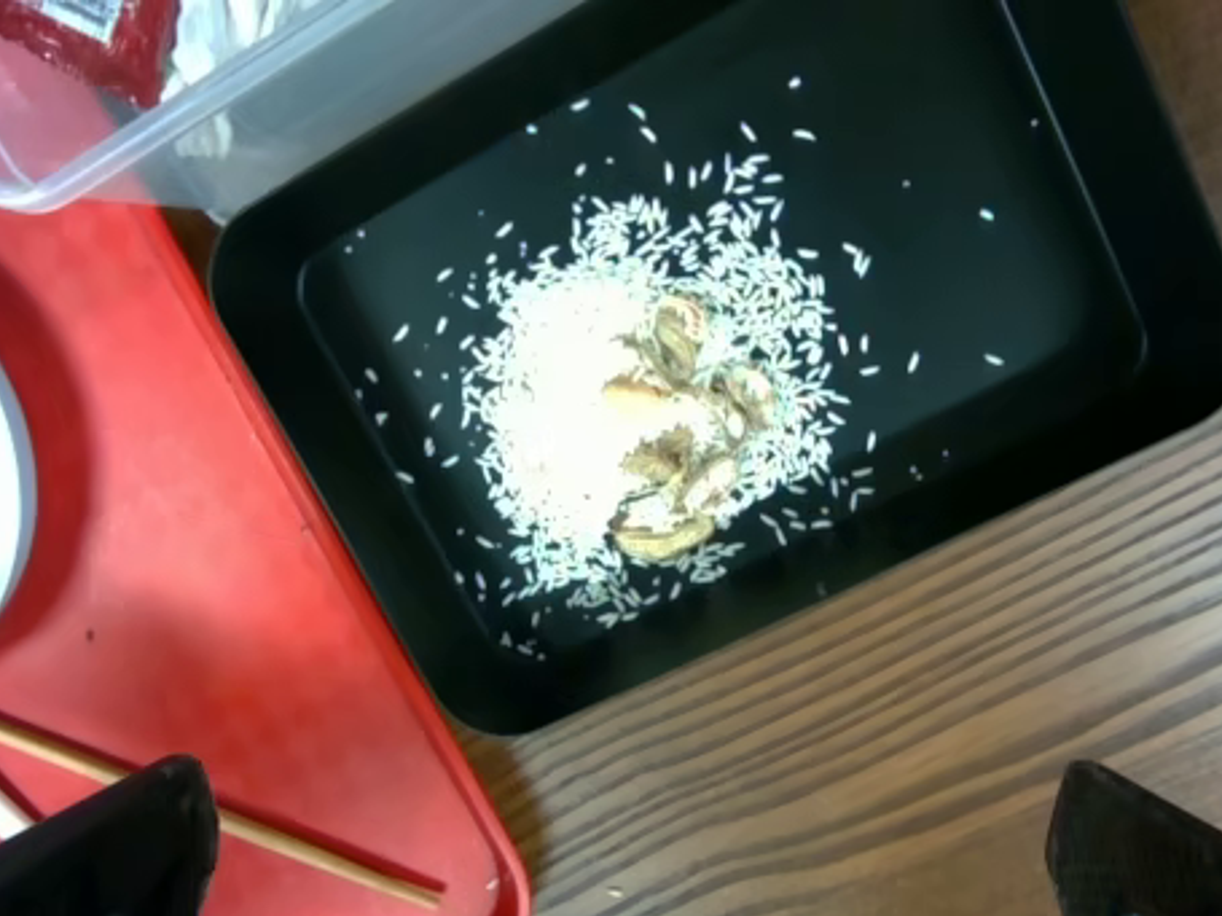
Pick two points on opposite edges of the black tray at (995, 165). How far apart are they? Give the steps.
True size ≈ 27.1 cm
Opposite edges: (315, 484), (1151, 90)
Size in pixels = √((1151 − 315)² + (484 − 90)²) = 924 px
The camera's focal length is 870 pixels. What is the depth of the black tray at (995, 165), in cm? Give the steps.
Depth = focal length × true size / size in pixels = 870 × 27.1 / 924 = 25.5 cm
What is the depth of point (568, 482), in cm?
30.2
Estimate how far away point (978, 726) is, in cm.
31.0
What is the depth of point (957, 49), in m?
0.269
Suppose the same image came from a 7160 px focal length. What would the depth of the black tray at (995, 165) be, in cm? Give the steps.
Depth = focal length × true size / size in pixels = 7160 × 27.1 / 924 = 210.0 cm
